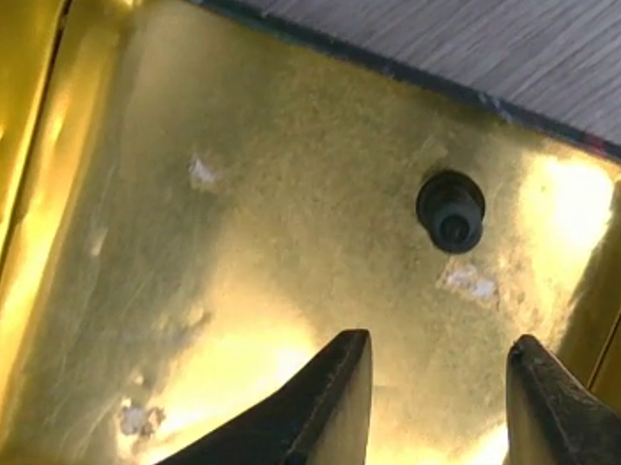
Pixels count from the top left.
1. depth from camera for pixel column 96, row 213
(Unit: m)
Roughly 0.225 metres from the viewpoint.
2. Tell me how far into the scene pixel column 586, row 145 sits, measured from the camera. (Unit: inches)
That's 6.1 inches.
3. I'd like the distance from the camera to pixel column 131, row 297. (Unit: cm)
I'd estimate 22.9 centimetres.
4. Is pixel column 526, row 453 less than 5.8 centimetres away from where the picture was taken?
No
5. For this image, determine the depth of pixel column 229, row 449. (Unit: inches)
3.6 inches.
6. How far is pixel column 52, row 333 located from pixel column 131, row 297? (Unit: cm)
Just about 2.6 centimetres.
